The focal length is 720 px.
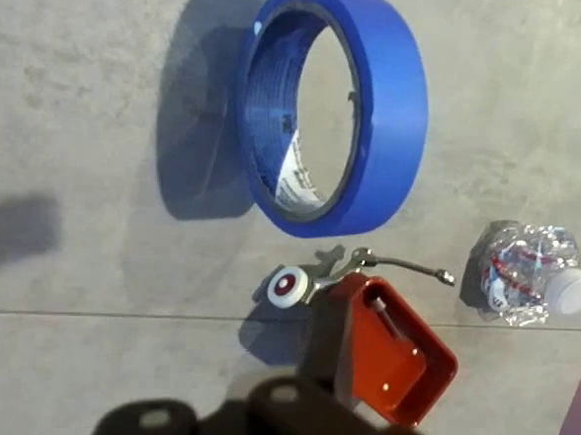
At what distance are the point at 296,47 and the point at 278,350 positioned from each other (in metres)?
0.155

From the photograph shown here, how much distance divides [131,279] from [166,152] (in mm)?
56

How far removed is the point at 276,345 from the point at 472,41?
0.186 meters

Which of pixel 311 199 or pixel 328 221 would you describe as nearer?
pixel 328 221

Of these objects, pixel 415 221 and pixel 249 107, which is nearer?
pixel 249 107

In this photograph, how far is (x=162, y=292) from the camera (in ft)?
1.076

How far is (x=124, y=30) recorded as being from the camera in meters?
0.284

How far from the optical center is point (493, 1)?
0.366 m

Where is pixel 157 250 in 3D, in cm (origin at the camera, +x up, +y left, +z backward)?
(-1.4, 5.5, -32.0)

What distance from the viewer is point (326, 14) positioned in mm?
245

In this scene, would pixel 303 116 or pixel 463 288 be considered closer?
pixel 303 116

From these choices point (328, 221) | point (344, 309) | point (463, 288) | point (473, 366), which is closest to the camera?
point (344, 309)

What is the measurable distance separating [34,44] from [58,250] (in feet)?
0.256

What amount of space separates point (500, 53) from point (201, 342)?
215 mm

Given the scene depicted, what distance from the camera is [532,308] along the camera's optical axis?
43.4 centimetres

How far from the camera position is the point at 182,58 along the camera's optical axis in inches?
11.75

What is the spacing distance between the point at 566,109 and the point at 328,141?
169 mm

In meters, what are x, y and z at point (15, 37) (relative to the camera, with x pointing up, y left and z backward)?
(0.061, 0.092, -0.268)

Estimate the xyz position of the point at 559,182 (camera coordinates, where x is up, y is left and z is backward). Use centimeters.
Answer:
(2.2, -17.0, -44.0)

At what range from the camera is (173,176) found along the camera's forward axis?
31.2 cm

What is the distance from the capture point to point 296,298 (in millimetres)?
341

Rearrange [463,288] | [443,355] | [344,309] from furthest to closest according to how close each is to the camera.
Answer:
[463,288] > [443,355] > [344,309]

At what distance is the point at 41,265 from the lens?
299 millimetres
